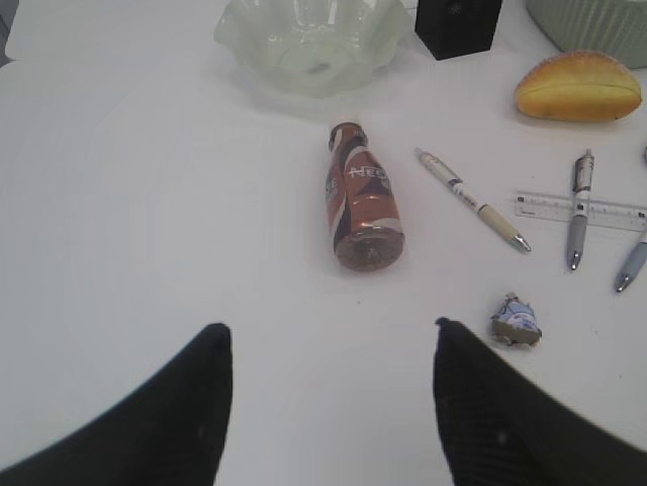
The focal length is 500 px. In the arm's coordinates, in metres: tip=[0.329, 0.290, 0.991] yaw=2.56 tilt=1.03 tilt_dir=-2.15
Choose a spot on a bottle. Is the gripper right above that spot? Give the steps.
Bottle: at (362, 212)
Where the gripper would land: below the image
Offset right in the image ~ 0.026 m
Offset up in the image ~ 0.194 m
Image right, in the arm's axes = (cos(yaw), sin(yaw)) = (cos(2.56), sin(2.56)) = (-0.836, 0.549)
Image up, in the arm's axes = (-sin(yaw), cos(yaw)) = (-0.549, -0.836)
Move = offset right * image right + offset up * image up = 0.026 * (-0.836, 0.549) + 0.194 * (-0.549, -0.836) = (-0.128, -0.148) m
New position = tip + move = (0.329, 0.290) + (-0.128, -0.148) = (0.201, 0.142) m
Length of the move = sqrt((-0.128)**2 + (-0.148)**2) = 0.196 m
Lined up (within 0.02 m)? 0.196 >= 0.02, so no
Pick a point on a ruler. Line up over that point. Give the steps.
Ruler: at (531, 205)
Where the gripper would land: below the image
Offset right in the image ~ 0.184 m
Offset up in the image ~ 0.248 m
Image right, in the arm's axes = (cos(yaw), sin(yaw)) = (cos(2.56), sin(2.56)) = (-0.836, 0.549)
Image up, in the arm's axes = (-sin(yaw), cos(yaw)) = (-0.549, -0.836)
Move = offset right * image right + offset up * image up = 0.184 * (-0.836, 0.549) + 0.248 * (-0.549, -0.836) = (-0.290, -0.106) m
New position = tip + move = (0.329, 0.290) + (-0.290, -0.106) = (0.039, 0.184) m
Length of the move = sqrt((-0.290)**2 + (-0.106)**2) = 0.309 m
Lined up before moving (within 0.02 m)? 0.309 >= 0.02, so no
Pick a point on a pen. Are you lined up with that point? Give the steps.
Pen: at (488, 215)
Where the gripper would land: below the image
Offset right in the image ~ 0.141 m
Offset up in the image ~ 0.232 m
Image right, in the arm's axes = (cos(yaw), sin(yaw)) = (cos(2.56), sin(2.56)) = (-0.836, 0.549)
Image up, in the arm's axes = (-sin(yaw), cos(yaw)) = (-0.549, -0.836)
Move = offset right * image right + offset up * image up = 0.141 * (-0.836, 0.549) + 0.232 * (-0.549, -0.836) = (-0.245, -0.117) m
New position = tip + move = (0.329, 0.290) + (-0.245, -0.117) = (0.084, 0.173) m
Length of the move = sqrt((-0.245)**2 + (-0.117)**2) = 0.272 m
Lined up (within 0.02 m)? 0.272 >= 0.02, so no
